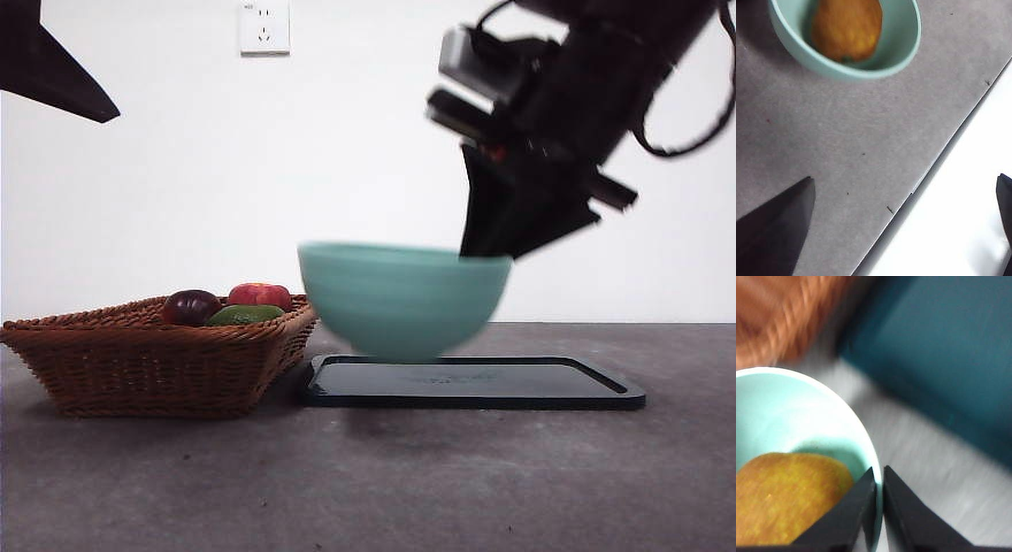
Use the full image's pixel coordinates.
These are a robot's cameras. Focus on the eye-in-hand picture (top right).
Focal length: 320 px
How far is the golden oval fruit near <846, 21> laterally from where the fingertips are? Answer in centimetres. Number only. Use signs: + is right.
-5.2
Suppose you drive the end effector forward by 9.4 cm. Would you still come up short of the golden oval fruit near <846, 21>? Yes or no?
yes
